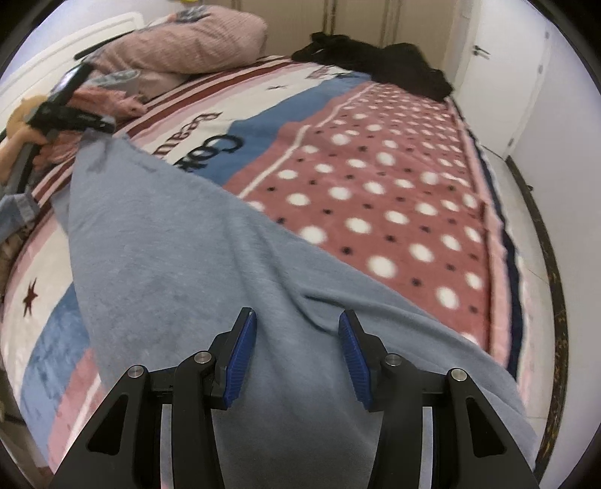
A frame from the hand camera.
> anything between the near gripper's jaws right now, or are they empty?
Open, nothing clearly gripped
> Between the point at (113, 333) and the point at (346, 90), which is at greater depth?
point at (346, 90)
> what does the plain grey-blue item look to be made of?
Soft fabric
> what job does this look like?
Someone seems to be spreading out or folding a piece of cloth on a bed using hand-held grippers.
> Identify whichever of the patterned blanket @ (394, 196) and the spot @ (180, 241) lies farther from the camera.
patterned blanket
